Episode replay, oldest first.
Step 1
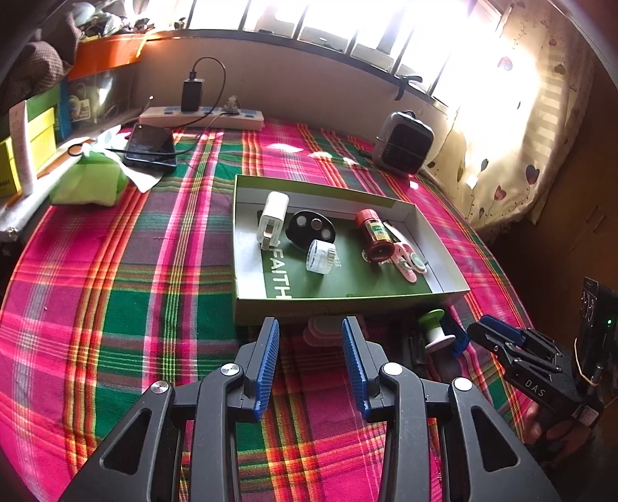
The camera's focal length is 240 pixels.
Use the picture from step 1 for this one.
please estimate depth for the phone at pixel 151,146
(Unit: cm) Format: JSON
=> {"answer_cm": 24.7}
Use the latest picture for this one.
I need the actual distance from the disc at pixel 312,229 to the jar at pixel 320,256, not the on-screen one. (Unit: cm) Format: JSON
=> {"answer_cm": 4.0}
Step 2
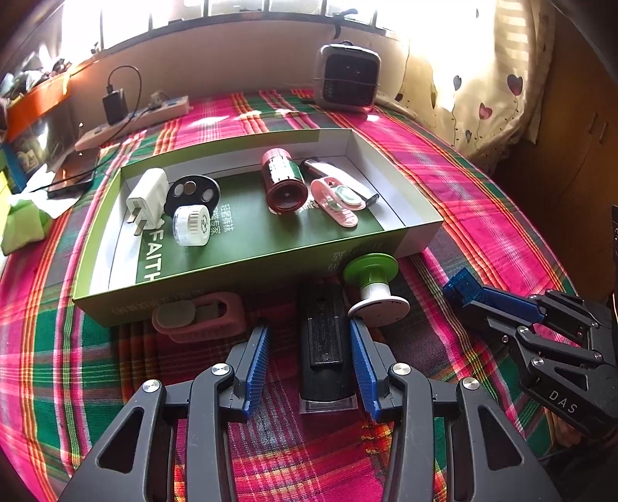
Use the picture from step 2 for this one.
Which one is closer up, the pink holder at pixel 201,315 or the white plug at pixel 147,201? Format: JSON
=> {"answer": "pink holder"}
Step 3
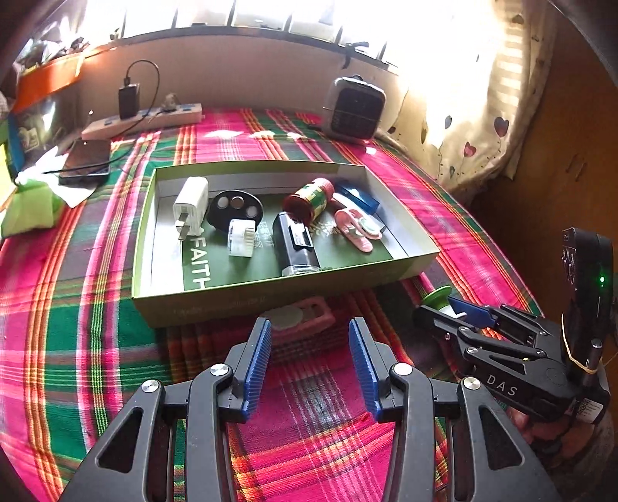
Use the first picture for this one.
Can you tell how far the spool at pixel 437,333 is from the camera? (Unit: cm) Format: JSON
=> {"answer_cm": 18.1}
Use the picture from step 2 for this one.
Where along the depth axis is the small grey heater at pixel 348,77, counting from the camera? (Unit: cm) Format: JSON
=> {"answer_cm": 32.1}
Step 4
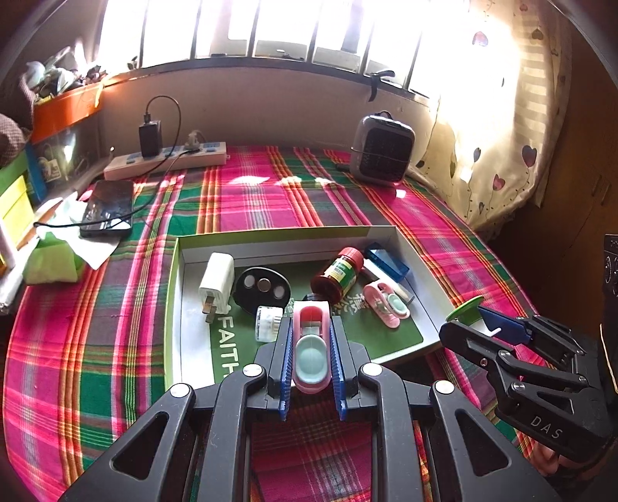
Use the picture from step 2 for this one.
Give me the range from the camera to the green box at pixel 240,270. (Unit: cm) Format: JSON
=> {"answer_cm": 11.3}
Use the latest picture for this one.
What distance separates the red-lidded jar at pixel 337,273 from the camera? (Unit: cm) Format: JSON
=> {"answer_cm": 20.3}
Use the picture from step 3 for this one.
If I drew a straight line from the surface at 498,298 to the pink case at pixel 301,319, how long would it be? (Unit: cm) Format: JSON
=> {"answer_cm": 27.0}
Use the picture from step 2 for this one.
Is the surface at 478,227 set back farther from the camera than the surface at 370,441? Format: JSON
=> {"answer": true}
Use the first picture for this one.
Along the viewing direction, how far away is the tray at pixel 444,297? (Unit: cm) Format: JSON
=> {"answer_cm": 20.9}
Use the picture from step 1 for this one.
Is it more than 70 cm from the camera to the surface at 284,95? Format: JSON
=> {"answer": false}
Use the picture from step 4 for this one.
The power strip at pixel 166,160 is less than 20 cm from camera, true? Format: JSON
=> {"answer": false}
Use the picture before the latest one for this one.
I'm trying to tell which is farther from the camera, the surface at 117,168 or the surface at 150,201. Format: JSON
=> {"answer": "surface at 117,168"}
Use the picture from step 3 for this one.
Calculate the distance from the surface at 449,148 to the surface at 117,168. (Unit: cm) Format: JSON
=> {"answer_cm": 75.8}
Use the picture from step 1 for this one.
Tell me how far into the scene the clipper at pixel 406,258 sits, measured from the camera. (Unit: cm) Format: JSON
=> {"answer_cm": 24.4}
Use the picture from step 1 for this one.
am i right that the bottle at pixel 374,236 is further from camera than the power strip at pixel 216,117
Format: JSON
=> {"answer": false}
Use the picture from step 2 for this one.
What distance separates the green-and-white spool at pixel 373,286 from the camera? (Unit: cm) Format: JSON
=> {"answer_cm": 12.3}
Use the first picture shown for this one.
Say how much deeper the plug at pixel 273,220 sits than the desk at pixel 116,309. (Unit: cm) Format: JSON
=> {"answer_cm": 6.4}
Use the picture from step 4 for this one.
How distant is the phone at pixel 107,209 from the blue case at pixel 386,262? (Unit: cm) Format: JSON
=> {"answer_cm": 36.3}
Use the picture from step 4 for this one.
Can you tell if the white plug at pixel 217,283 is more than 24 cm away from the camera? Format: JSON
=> {"answer": false}
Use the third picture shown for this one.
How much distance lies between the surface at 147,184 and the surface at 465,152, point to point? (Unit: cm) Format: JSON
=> {"answer_cm": 76.4}
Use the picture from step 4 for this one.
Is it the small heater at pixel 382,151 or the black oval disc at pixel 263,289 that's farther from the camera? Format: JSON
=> {"answer": "small heater"}
